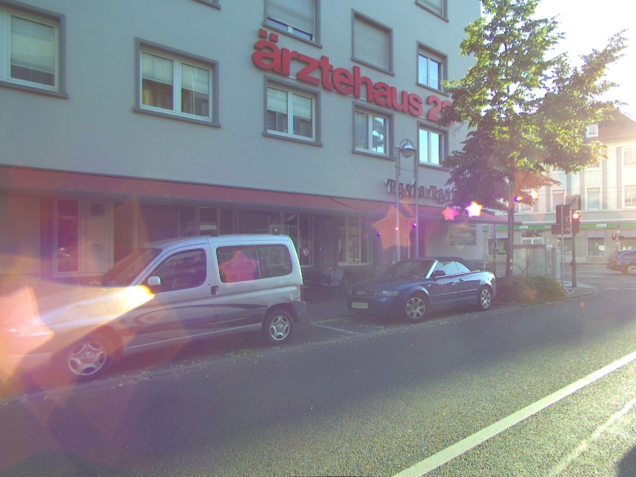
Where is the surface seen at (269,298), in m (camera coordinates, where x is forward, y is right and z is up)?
(6.32, -0.77, -0.93)

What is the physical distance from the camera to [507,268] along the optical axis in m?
12.8

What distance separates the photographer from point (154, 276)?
520 centimetres

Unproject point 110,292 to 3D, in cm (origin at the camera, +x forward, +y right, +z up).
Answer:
(505, -260, -65)

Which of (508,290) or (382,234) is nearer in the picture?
(508,290)

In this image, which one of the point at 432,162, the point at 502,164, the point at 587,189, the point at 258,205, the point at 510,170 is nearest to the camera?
the point at 258,205

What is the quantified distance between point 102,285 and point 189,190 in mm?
4033

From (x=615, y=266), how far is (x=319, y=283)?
1931 cm

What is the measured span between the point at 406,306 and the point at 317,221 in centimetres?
496

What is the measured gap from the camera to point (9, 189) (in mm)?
6601

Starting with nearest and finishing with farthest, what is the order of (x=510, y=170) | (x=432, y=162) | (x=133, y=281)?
1. (x=133, y=281)
2. (x=510, y=170)
3. (x=432, y=162)

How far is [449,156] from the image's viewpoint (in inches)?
530

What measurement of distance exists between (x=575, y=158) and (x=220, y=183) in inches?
385

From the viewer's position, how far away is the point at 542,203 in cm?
3842

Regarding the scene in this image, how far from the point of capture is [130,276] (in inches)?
204

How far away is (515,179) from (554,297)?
4431mm

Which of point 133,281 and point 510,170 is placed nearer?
point 133,281

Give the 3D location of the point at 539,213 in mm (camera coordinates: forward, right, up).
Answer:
(38573, 22433, 2474)

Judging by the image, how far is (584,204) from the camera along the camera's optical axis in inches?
1447

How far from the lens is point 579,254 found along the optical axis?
1447 inches

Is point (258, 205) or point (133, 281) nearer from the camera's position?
point (133, 281)

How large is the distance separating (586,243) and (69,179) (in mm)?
41998

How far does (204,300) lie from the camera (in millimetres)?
5627
